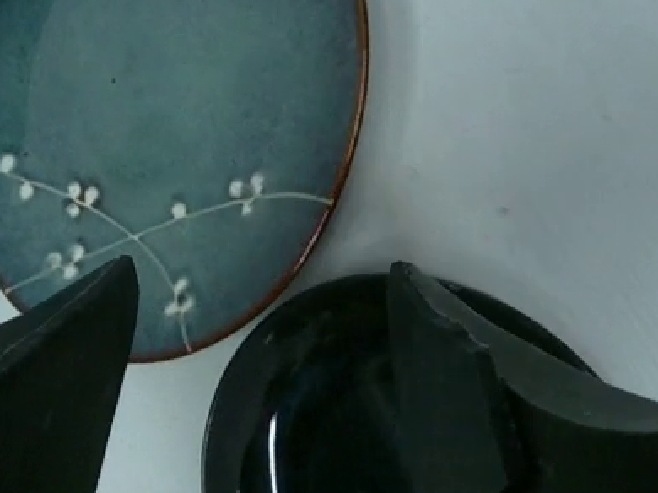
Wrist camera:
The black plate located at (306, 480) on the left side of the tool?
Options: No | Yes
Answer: No
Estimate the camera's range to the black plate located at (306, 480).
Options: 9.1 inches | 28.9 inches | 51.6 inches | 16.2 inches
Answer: 9.1 inches
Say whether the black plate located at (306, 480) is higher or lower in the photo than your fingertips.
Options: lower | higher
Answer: lower
